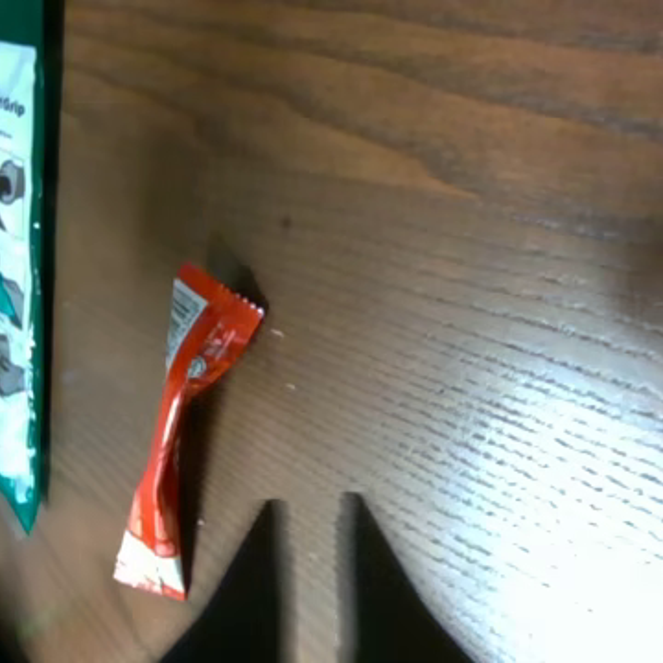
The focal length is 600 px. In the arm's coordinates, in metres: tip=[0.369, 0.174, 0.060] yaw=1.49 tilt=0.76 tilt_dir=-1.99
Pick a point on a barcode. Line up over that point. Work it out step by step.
Barcode: at (188, 304)
Going straight down, the gripper lands at: (498, 428)
Gap right in the image ~ -0.104 m
Gap up in the image ~ 0.021 m
Image right, in the arm's axes = (cos(yaw), sin(yaw)) = (cos(1.49), sin(1.49)) = (0.081, 0.997)
Image up, in the arm's axes = (-sin(yaw), cos(yaw)) = (-0.997, 0.081)
Move = gap right * image right + gap up * image up = -0.104 * (0.081, 0.997) + 0.021 * (-0.997, 0.081) = (-0.029, -0.102) m
New position = tip + move = (0.369, 0.174) + (-0.029, -0.102) = (0.340, 0.072) m
Distance to move = sqrt((-0.029)**2 + (-0.102)**2) = 0.106 m
Lined up to begin with (within 0.02 m)? 0.106 >= 0.02, so no
